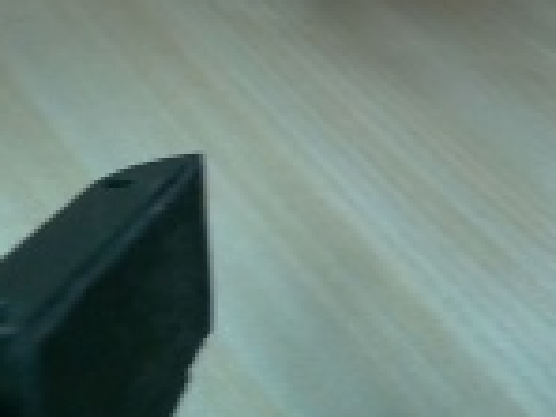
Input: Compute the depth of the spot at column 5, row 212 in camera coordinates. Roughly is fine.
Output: 16 centimeters.
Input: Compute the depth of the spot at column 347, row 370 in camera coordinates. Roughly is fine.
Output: 13 centimeters.
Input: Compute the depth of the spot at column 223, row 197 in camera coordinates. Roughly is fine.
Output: 15 centimeters.
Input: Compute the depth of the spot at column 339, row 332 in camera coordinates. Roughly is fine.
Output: 14 centimeters.
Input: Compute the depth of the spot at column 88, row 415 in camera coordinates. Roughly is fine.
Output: 7 centimeters.
